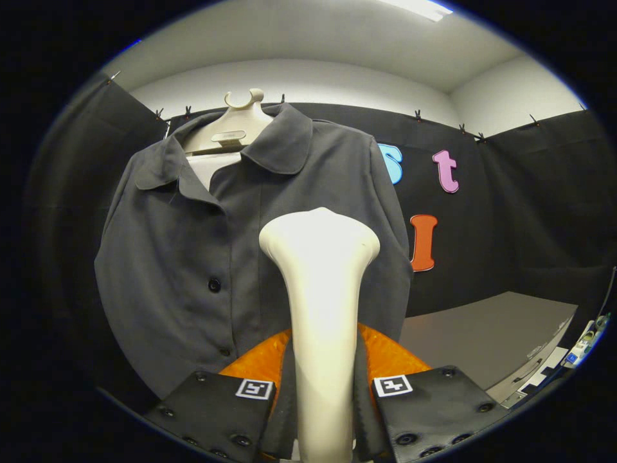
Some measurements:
More than 510 millimetres between the camera and the surface at (x=198, y=232)? Write 1 for yes and 0 for no. 0
What's the camera's distance to the cream garment steamer seen at (x=319, y=302) in millimeters? Number only. 109
How much deeper does the grey desk seen at (x=487, y=335) sit in the image than the surface at (x=309, y=202) in millimeters? Number only. 37
